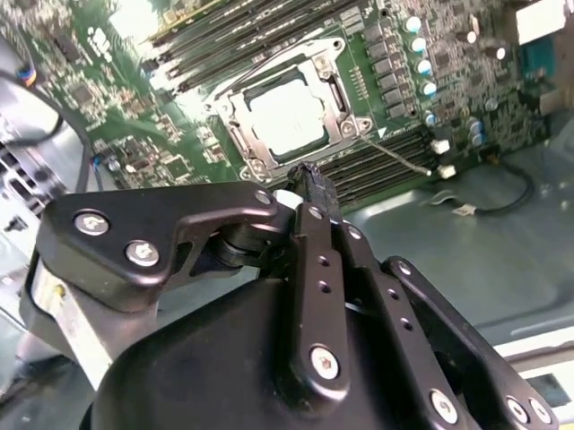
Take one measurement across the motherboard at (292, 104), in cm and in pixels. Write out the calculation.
Physical size ≈ 31.9 cm
Endpoints: (61, 104), (538, 104)
Size in the image = 538 - 61 = 477 px
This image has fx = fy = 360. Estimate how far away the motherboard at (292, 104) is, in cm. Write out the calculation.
Distance from the camera = focal length × physical size / size in the image = 360 × 31.9 / 477 = 24.1 cm
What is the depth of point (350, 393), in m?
0.069
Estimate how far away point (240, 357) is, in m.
0.067
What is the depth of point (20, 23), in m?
0.222
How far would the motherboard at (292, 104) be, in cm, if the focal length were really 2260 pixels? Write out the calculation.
Distance from the camera = focal length × physical size / size in the image = 2260 × 31.9 / 477 = 151.1 cm
